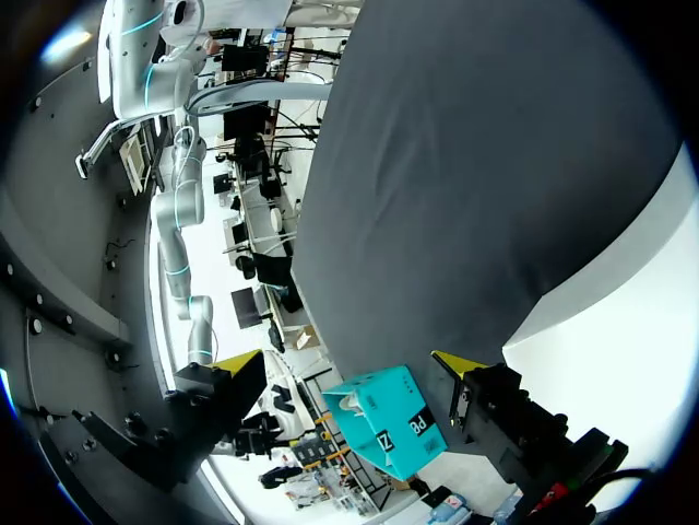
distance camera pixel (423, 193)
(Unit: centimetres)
It's 36.9 centimeters away.

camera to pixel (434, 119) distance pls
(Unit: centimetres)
The camera is 29.5 centimeters from pixel (434, 119).

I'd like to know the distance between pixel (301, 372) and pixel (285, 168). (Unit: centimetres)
The distance is about 318.3 centimeters.

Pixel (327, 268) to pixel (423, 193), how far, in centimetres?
The distance is about 51.7 centimeters.

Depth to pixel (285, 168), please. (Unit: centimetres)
Depth: 342.1 centimeters.

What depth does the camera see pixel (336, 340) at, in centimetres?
Its depth is about 94.3 centimeters.

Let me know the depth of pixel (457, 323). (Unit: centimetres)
Looks like 37.1 centimeters.

